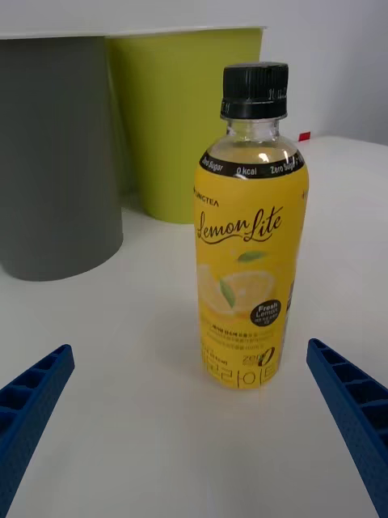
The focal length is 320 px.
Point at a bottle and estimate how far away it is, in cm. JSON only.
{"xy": [250, 198], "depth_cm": 14.9}
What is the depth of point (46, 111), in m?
0.265
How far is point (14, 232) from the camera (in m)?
0.318
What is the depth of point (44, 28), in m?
0.402
